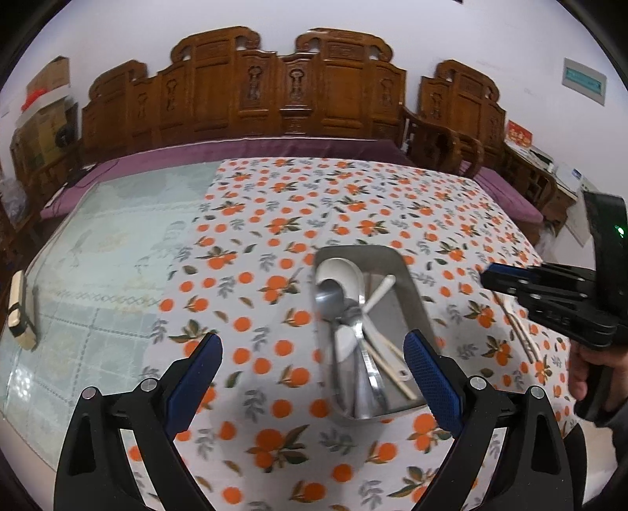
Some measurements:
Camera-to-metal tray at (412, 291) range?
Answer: 28.1 centimeters
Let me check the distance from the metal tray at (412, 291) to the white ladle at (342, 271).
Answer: 9.2 centimeters
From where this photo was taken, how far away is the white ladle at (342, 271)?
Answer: 29.4 centimeters
